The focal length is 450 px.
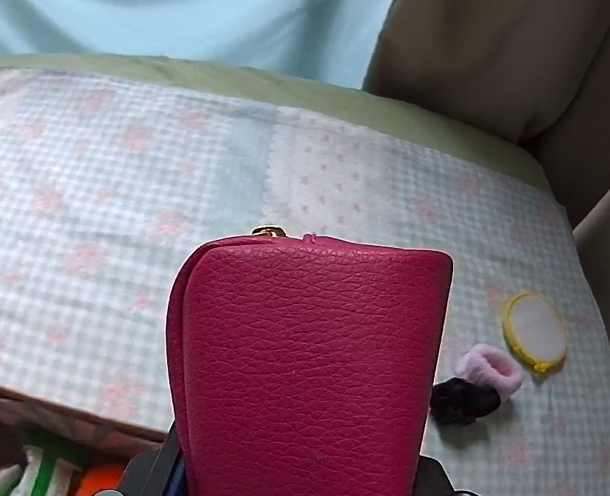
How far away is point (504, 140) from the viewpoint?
84.5 cm

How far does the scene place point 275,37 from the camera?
946 mm

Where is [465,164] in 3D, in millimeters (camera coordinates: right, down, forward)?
(270, -146, 726)

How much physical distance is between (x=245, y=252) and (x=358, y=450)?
0.045 m

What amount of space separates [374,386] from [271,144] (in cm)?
59.9

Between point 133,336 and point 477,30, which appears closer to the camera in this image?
point 133,336

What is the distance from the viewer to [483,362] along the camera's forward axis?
453mm

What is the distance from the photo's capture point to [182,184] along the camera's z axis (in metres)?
0.573

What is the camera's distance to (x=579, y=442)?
46.5 cm

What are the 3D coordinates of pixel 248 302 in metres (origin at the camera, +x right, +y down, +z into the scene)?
(-0.011, 0.011, 0.087)

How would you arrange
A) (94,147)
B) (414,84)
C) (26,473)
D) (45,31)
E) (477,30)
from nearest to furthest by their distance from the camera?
(26,473)
(94,147)
(477,30)
(414,84)
(45,31)

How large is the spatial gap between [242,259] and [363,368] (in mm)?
32

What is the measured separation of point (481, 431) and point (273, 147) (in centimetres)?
46.8

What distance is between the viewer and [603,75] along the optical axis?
674mm

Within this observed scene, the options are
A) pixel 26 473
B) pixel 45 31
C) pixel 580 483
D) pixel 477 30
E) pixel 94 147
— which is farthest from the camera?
pixel 45 31

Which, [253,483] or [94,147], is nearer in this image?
[253,483]

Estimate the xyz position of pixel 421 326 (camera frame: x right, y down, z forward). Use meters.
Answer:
(0.023, 0.015, 0.086)

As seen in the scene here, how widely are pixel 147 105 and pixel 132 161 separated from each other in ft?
0.400

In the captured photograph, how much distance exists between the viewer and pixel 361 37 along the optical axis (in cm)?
91.7

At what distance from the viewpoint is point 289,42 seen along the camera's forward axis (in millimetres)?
956

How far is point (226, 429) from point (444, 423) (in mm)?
432

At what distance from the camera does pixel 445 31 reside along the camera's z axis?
70.0 centimetres

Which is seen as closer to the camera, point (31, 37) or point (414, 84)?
point (414, 84)
